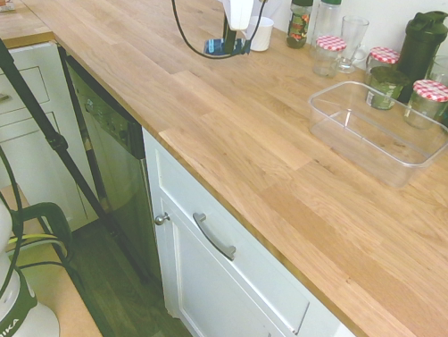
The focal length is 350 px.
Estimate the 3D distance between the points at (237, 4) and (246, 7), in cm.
1.9
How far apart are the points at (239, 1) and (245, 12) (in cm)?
2.6
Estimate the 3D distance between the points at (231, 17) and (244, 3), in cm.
3.7
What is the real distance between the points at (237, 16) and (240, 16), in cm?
0.5
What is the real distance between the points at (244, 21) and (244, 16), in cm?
0.9
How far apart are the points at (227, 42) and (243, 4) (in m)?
0.14
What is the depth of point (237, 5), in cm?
69.3
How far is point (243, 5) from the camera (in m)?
0.69
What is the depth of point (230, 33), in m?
0.80
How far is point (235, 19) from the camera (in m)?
0.71
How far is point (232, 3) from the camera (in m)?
0.69
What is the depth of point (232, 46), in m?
0.83
